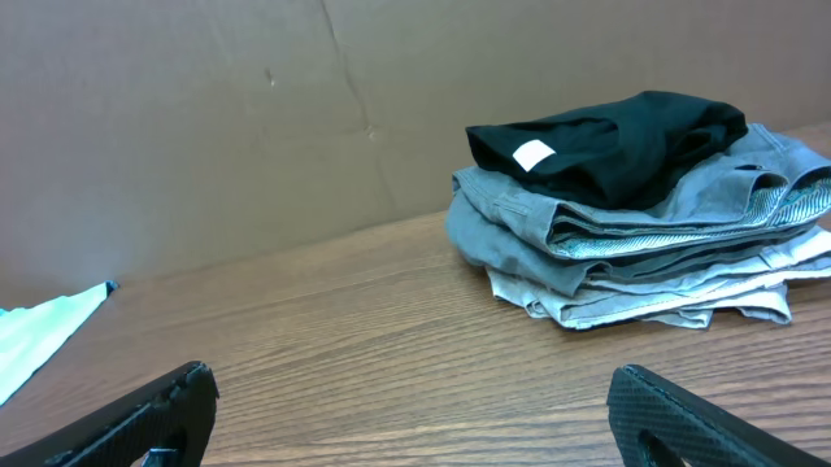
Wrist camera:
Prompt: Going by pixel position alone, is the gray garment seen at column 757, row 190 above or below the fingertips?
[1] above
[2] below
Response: 1

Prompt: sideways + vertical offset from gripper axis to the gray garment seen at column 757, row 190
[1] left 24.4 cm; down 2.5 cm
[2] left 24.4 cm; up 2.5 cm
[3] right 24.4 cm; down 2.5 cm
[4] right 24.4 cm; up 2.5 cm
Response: 3

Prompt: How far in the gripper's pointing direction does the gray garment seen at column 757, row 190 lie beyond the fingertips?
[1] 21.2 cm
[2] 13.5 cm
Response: 1

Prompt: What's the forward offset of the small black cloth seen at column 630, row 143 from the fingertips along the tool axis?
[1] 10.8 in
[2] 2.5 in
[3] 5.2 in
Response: 1

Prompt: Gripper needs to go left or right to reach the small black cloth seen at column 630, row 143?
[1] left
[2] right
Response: 2

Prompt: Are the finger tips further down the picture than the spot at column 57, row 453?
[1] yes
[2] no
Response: 2

